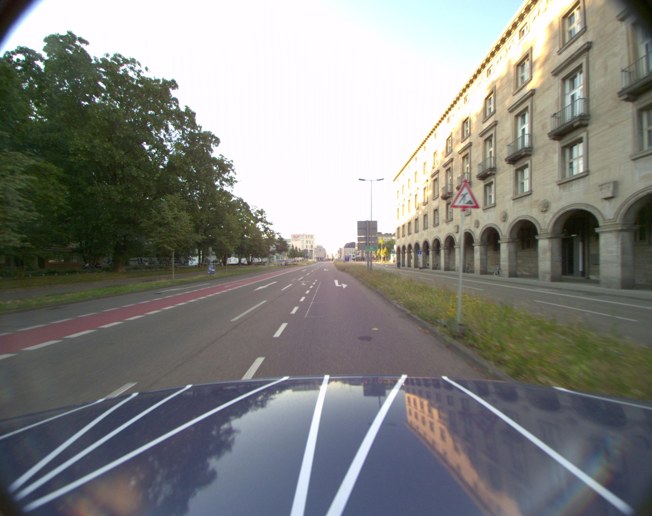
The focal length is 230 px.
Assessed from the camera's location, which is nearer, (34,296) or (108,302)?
(108,302)

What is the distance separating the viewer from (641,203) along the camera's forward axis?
11057 millimetres

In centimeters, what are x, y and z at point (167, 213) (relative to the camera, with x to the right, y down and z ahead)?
(-1215, -358, 1744)

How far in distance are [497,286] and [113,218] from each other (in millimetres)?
28765

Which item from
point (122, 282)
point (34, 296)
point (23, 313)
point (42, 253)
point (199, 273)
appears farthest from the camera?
point (199, 273)

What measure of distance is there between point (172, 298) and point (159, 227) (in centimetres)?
1251

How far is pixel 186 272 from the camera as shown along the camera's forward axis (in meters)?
26.7

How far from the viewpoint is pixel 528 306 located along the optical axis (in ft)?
27.7

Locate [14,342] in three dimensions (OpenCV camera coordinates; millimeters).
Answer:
(-7181, 1865, 5253)

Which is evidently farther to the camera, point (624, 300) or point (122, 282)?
point (122, 282)

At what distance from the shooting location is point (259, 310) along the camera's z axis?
7838 mm

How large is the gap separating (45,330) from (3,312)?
405cm

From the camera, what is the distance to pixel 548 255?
50.8 ft

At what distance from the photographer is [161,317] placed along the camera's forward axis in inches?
285

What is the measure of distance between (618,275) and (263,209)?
55771 millimetres

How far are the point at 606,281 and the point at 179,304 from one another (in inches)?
832

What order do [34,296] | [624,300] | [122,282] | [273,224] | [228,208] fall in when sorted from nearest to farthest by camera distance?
[624,300], [34,296], [122,282], [228,208], [273,224]

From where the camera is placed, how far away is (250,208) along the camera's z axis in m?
56.1

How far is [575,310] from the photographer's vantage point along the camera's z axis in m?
7.77

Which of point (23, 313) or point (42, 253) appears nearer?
point (23, 313)

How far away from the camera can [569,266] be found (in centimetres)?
1793

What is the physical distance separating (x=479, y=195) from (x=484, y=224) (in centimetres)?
312

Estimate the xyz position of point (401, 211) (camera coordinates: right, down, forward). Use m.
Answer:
(15.68, -10.28, 48.12)
